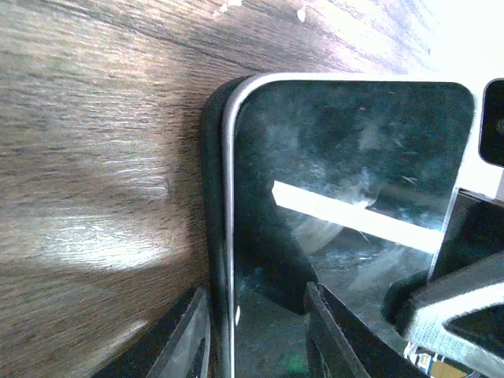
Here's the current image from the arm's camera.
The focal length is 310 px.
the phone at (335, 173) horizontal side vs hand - Right
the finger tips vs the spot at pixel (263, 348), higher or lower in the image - Higher
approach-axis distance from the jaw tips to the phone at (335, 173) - 0.8 in
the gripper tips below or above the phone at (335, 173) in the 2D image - Below
